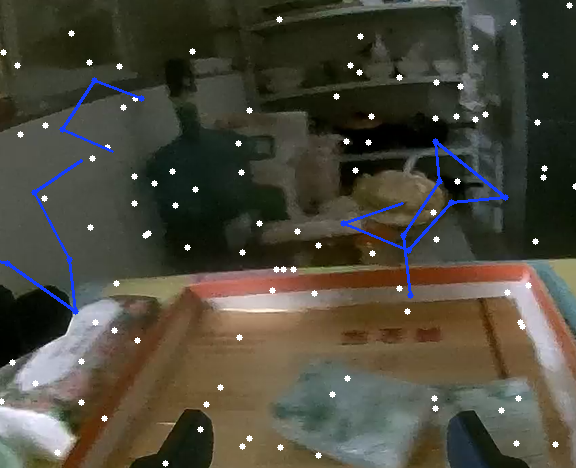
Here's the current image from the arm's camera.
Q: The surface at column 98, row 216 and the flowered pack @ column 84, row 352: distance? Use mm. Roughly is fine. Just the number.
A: 680
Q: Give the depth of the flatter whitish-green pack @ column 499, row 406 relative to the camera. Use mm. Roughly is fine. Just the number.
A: 179
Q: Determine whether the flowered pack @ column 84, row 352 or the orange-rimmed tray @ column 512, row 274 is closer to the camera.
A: flowered pack
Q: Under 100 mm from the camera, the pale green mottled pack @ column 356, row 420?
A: nope
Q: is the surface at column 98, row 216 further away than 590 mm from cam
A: yep
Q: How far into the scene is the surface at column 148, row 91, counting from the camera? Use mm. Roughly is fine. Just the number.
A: 1099
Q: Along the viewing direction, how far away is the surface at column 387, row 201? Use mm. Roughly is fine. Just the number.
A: 1214
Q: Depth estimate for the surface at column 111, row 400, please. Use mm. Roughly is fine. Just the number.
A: 250
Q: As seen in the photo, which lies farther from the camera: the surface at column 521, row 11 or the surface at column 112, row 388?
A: surface at column 521, row 11
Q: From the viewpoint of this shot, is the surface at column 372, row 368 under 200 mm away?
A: nope
